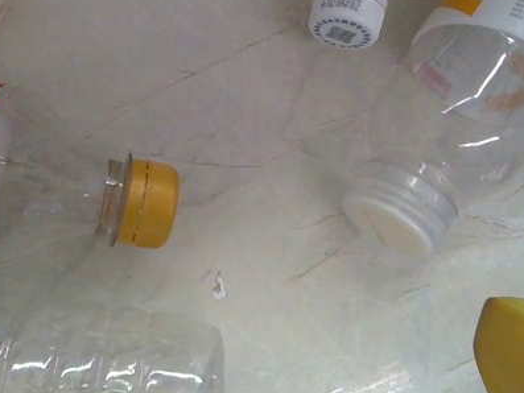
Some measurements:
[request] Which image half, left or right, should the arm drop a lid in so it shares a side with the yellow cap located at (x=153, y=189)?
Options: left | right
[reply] left
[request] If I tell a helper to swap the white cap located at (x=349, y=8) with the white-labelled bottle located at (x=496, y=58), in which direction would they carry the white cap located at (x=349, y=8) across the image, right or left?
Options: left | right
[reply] right
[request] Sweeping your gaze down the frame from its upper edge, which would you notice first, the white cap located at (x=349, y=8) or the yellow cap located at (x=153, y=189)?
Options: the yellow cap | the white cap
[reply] the white cap
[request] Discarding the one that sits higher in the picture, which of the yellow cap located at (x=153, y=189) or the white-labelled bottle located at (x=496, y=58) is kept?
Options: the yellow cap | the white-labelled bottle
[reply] the yellow cap
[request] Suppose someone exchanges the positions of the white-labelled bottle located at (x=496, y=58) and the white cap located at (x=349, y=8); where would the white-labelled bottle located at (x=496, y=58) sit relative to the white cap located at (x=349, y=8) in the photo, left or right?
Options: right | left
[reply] left
